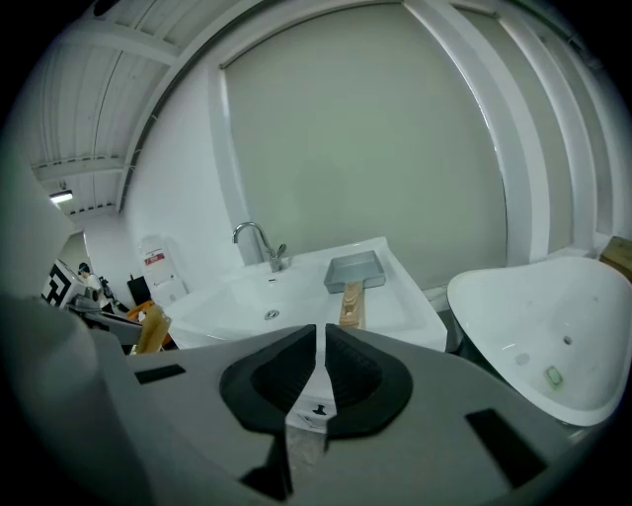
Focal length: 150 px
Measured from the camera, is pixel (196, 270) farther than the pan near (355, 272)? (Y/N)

Y

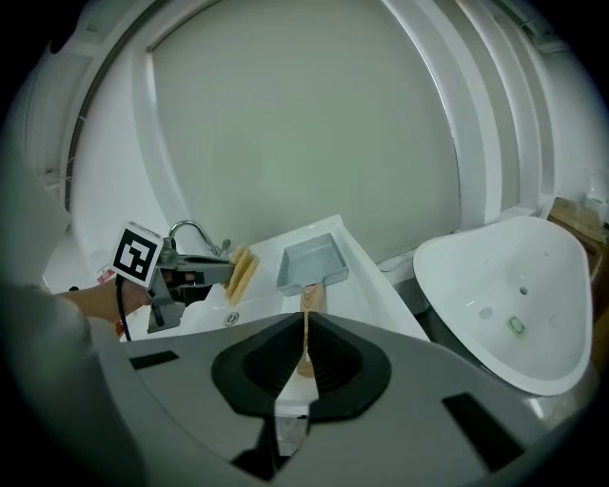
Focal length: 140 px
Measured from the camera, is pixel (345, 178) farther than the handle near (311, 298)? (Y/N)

Y

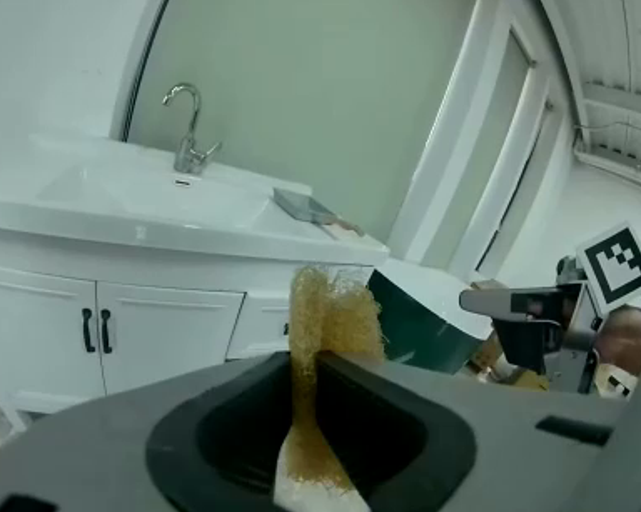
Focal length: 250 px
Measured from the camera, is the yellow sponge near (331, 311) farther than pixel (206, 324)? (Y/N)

N

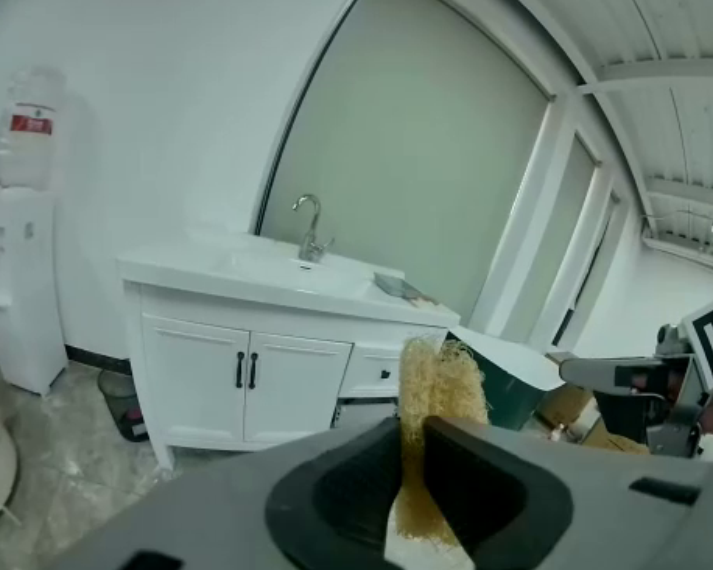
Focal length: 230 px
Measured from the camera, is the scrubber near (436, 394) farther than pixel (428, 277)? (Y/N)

N

